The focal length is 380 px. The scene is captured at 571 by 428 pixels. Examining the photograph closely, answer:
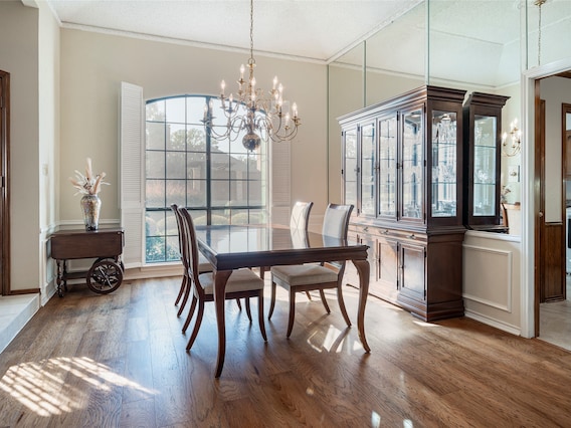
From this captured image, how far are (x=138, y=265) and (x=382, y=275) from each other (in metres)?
3.14

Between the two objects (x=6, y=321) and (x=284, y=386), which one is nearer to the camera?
(x=284, y=386)

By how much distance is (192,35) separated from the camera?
5194 millimetres

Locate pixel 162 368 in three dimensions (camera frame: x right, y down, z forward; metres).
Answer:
(-0.82, 1.02, 2.55)

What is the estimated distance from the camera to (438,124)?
3.59 metres

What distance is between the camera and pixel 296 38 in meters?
5.35

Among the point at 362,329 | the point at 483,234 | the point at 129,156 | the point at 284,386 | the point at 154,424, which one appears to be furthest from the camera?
the point at 129,156

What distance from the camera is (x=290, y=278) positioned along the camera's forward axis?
10.2ft

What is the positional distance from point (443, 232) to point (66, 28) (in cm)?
503

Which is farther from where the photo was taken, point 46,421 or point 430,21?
point 430,21

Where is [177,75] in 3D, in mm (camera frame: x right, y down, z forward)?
(-1491, -1909, 5309)

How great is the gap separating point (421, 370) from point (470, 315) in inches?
54.9

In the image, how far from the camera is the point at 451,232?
3.56 m

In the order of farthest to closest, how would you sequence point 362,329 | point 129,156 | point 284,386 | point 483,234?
1. point 129,156
2. point 483,234
3. point 362,329
4. point 284,386

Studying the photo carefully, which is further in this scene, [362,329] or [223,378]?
[362,329]

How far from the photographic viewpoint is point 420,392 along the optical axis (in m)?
2.23

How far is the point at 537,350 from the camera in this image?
2.84 metres

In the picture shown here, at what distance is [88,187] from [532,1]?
461 centimetres

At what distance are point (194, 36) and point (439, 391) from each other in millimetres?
5043

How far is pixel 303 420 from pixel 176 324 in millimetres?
1825

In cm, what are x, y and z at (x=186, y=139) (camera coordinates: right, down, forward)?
(-141, -107, 550)

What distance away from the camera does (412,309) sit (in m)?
3.67

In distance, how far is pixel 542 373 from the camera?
2.47 m
